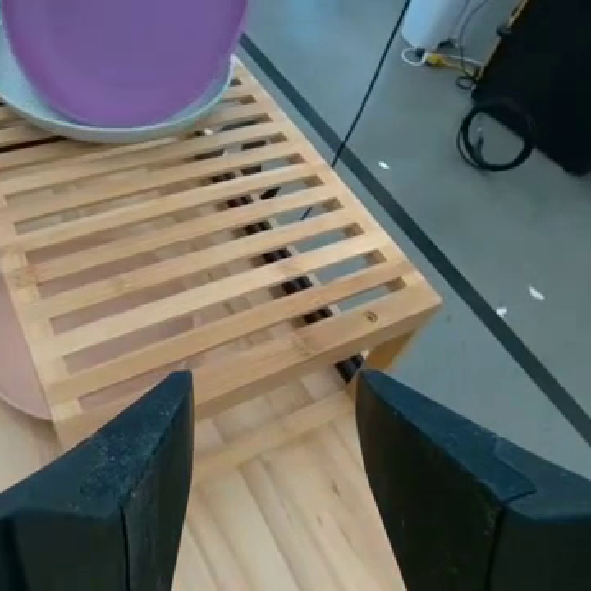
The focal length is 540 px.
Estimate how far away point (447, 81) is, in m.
2.507
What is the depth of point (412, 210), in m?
1.932
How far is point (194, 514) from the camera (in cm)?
41.7
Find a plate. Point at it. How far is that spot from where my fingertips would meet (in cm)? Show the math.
Where the fingertips would meet: pixel (282, 391), depth ≈ 10.9 cm
Plate: pixel (120, 58), depth ≈ 36.9 cm
Forward = object depth − fingertip depth = 36.9 − 10.9 = 26.0 cm
Right of the fingertips ≈ -8.7 cm
Down from the fingertips ≈ -18.7 cm
Straight-line distance = √(forward² + right² + down²) = √(26.0² + (-8.7)² + (-18.7)²) = 33.2 cm
